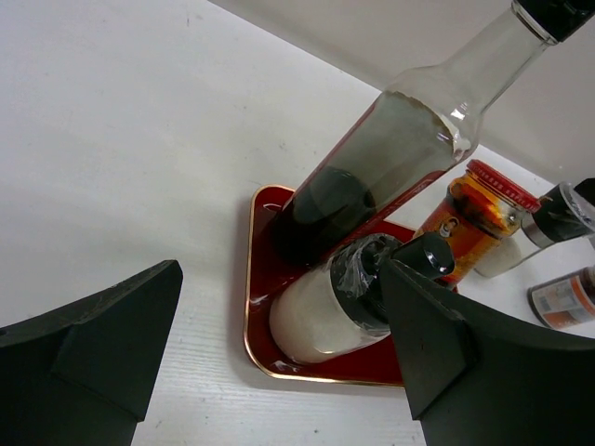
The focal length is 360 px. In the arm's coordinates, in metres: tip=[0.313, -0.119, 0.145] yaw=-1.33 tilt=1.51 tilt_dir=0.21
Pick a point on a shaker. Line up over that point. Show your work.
Shaker: pixel (321, 310)
Going straight down, the gripper lands at: (186, 354)
Error right in the picture ≈ 0.062 m
Error up in the picture ≈ 0.018 m
Picture right, in the arm's axes = (cos(yaw), sin(yaw)) = (cos(-1.33), sin(-1.33)) = (0.238, -0.971)
Picture up, in the arm's axes = (-sin(yaw), cos(yaw)) = (0.971, 0.238)
Move = error right * picture right + error up * picture up = 0.062 * (0.238, -0.971) + 0.018 * (0.971, 0.238) = (0.032, -0.056) m
Target = tip + move = (0.313, -0.119) + (0.032, -0.056) = (0.345, -0.175) m
Distance to move = sqrt(0.032^2 + (-0.056)^2) = 0.064 m
Lined up to begin with (within 0.02 m)? 0.064 >= 0.02, so no
